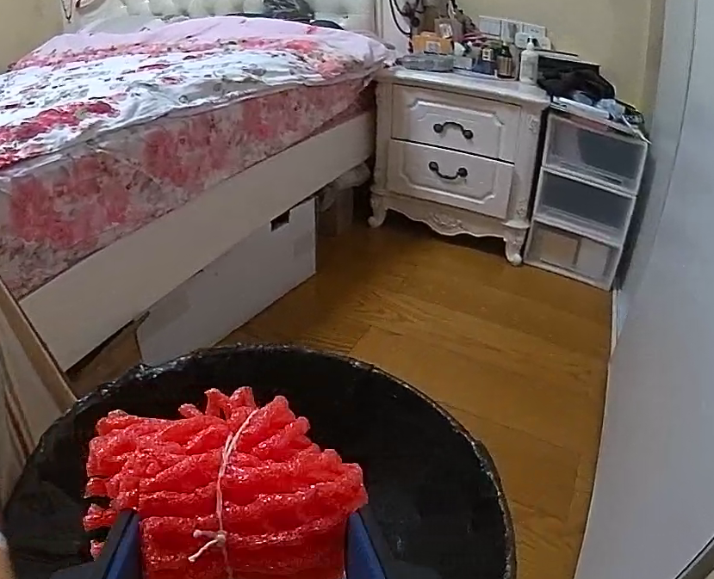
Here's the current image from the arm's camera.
<question>Distance of the spot at (525, 107) from the lens (feet)? Leave out the unit.</question>
<answer>4.9</answer>
<question>I want to know how far the spot at (486, 556) is from the camera. (Unit: feet) Leave out the unit.</question>
<answer>0.8</answer>
<question>The spot at (175, 335) is how far from the camera (feet)? Leave out the unit.</question>
<answer>3.7</answer>
